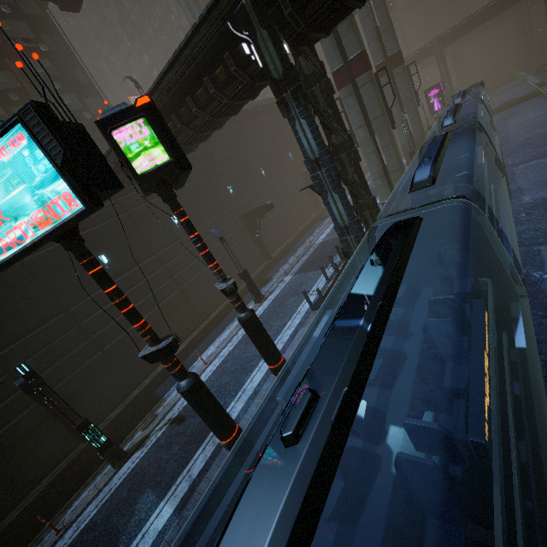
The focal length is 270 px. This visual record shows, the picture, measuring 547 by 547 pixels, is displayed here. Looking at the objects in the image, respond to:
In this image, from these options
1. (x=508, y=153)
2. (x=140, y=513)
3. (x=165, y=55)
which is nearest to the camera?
(x=140, y=513)

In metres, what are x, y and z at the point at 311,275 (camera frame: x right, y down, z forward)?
(2.51, 0.14, 18.05)

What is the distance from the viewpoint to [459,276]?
529 cm

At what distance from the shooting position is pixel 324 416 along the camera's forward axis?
2297 mm

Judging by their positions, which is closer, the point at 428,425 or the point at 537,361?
the point at 428,425

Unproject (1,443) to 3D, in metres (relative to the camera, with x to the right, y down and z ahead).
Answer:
(-12.03, 7.50, 12.09)

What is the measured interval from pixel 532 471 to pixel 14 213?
8440 millimetres

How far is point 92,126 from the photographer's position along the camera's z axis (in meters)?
25.7

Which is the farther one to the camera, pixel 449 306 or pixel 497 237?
pixel 497 237

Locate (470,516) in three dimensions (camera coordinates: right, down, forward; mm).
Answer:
(2762, 3409, 3834)

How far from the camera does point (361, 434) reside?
12.2 feet

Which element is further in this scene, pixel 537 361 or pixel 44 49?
pixel 44 49

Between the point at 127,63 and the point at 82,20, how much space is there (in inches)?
513

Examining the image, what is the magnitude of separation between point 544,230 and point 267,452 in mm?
16401

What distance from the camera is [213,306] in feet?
70.1

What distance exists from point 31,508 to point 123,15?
77789mm

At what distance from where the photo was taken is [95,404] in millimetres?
14938

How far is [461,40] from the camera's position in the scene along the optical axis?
6769cm

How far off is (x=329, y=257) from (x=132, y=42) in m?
71.4

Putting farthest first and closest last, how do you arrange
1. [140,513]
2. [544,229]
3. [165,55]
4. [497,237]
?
[165,55] → [544,229] → [140,513] → [497,237]

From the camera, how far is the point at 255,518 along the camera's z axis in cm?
187

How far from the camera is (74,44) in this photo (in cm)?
6334

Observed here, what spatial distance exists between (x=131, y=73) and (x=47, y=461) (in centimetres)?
7664
